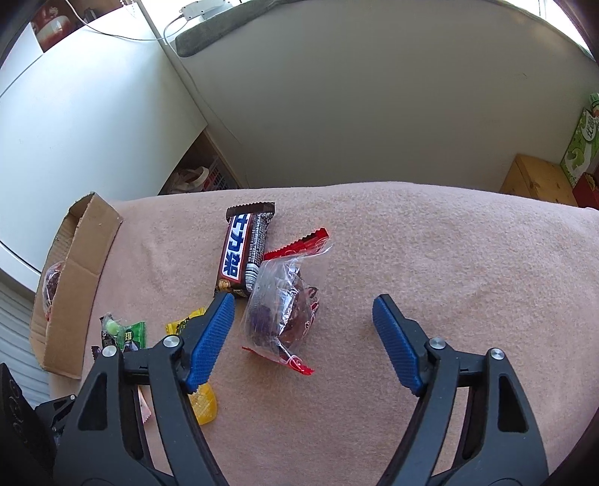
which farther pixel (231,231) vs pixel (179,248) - Pixel (179,248)
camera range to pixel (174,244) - 8.0 inches
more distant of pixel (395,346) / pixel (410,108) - Pixel (410,108)
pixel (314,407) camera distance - 4.1 inches
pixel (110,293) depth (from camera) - 7.8 inches
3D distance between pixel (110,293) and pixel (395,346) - 11.5 inches
